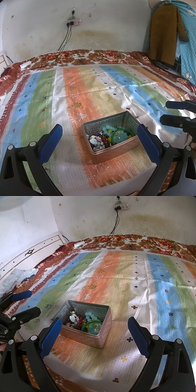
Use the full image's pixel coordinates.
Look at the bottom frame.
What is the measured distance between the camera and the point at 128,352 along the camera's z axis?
0.177 meters

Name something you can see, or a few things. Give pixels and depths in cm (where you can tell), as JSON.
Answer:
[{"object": "tin", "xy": [96, 339], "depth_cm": 17.0}, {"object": "white headboard", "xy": [36, 248], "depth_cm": 85.0}, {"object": "green bangle", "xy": [87, 324]}]

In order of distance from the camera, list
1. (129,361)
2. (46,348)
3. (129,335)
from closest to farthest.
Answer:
(46,348) < (129,361) < (129,335)

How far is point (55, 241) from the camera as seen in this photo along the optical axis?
3.562ft

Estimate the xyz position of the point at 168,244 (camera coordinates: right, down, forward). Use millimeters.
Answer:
(712, -493, 632)

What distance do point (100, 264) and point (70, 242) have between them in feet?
2.785

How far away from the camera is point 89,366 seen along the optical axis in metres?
0.166

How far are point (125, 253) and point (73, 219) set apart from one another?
95.1cm

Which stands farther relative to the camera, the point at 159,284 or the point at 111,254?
the point at 111,254

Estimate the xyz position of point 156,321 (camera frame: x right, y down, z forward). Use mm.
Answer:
(174, 81, 229)

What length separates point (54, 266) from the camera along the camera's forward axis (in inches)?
28.00

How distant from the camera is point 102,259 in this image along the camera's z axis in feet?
2.050

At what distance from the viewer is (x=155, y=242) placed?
2.310 ft

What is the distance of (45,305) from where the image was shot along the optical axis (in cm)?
35.7

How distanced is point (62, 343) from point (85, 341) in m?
0.079

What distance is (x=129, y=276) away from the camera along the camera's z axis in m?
0.420

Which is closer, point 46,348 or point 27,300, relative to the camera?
point 46,348

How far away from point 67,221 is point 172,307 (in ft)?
4.903
